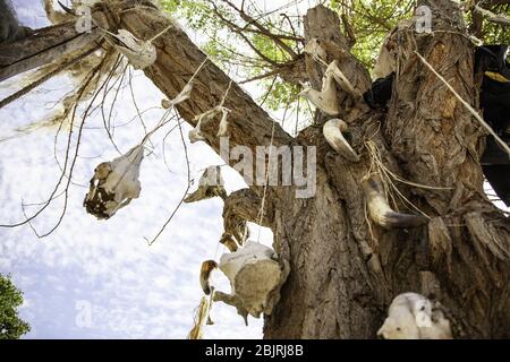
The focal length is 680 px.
estimated width of the bleached bone located at 253,279 (m)	0.24
depth of the black cloth located at 380,93 (m)	2.87
